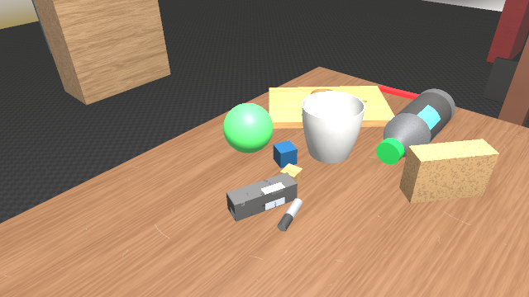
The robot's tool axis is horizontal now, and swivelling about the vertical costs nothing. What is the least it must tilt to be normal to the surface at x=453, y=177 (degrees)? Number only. 0
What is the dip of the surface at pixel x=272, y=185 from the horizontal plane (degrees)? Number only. 0
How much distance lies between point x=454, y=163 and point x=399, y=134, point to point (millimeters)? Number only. 79
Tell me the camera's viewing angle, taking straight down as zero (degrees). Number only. 56
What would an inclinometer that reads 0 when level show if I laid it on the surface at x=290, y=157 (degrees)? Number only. 90
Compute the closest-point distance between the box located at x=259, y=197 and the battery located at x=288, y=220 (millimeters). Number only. 4
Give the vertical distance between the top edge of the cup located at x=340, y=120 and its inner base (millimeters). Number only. 67
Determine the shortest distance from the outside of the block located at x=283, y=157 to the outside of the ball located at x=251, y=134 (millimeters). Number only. 9
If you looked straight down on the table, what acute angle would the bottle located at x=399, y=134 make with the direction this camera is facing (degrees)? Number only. 42
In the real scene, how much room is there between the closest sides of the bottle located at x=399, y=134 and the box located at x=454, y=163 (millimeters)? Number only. 20
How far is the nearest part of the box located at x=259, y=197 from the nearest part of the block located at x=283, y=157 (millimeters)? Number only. 40
